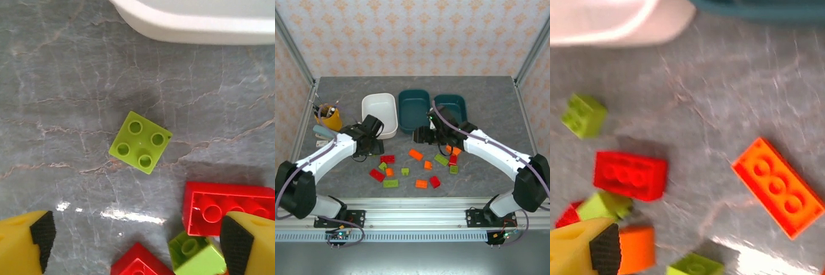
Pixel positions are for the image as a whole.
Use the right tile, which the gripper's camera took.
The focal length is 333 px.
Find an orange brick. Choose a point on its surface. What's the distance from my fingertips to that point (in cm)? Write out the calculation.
Where the fingertips would meet: at (724, 233), depth ≈ 9.3 cm
Orange brick: at (779, 187), depth ≈ 22.9 cm
Forward = object depth - fingertip depth = 22.9 - 9.3 = 13.6 cm
Right of the fingertips ≈ 3.8 cm
Down from the fingertips ≈ 2.0 cm
Total distance = √(forward² + right² + down²) = √(13.6² + 3.8² + 2.0²) = 14.3 cm
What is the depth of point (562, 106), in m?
0.349
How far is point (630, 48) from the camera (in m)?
0.310
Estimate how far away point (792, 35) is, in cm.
24.0
